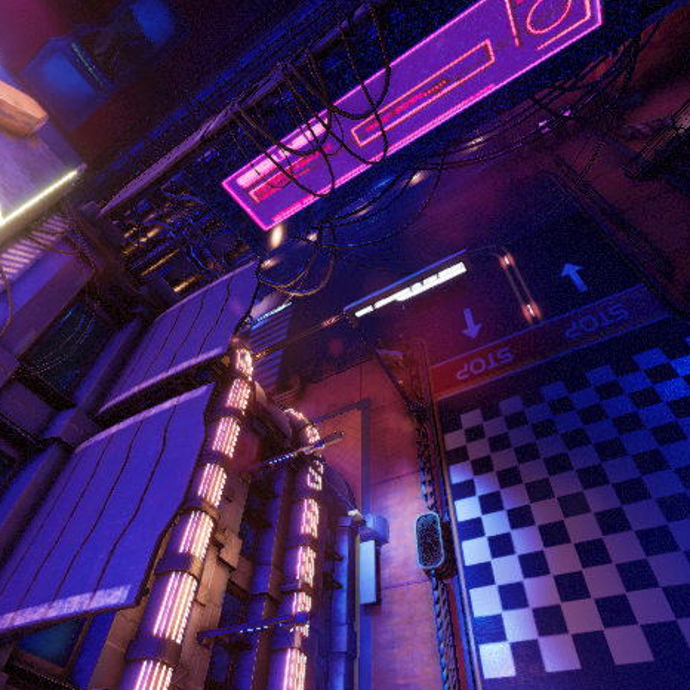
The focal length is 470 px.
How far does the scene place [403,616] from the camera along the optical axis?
1661 cm

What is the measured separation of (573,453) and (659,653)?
6941 mm

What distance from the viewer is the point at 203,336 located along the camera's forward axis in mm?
10451

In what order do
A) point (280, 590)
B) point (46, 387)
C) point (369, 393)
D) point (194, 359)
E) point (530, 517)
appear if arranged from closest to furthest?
point (194, 359)
point (46, 387)
point (280, 590)
point (530, 517)
point (369, 393)

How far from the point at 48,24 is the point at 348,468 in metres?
42.1

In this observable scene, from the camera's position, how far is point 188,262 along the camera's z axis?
20067mm

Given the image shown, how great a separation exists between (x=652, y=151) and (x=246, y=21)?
116 feet

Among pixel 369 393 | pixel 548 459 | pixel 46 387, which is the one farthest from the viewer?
pixel 369 393

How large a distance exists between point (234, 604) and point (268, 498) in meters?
3.90

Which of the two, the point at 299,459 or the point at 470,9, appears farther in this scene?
the point at 299,459

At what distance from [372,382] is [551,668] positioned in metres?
16.5

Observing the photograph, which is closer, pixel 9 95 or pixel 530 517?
pixel 9 95

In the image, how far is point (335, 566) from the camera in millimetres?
18637

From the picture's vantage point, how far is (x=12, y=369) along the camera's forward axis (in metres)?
9.37

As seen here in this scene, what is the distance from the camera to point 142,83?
149 feet

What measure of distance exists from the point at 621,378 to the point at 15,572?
20.9 metres

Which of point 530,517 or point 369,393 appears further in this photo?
point 369,393

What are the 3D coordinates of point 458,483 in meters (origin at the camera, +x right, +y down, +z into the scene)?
(4.67, 5.89, 19.93)

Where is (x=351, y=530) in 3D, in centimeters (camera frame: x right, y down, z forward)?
(22, 811, 2006)

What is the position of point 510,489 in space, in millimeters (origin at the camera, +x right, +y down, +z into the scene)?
(6321, 5677, 18569)

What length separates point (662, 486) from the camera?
16007 mm

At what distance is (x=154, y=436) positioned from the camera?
26.6 ft

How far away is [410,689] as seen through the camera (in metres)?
14.7
